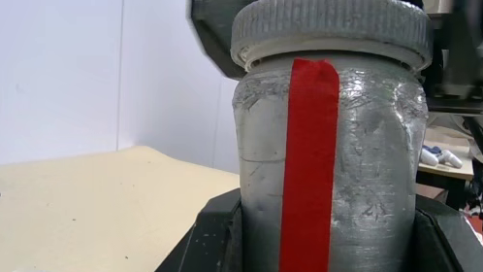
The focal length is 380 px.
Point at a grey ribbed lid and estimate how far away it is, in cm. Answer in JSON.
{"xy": [307, 20], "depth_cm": 7.2}
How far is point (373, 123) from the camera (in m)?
0.072
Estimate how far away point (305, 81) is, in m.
0.071
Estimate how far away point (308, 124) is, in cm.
7.1
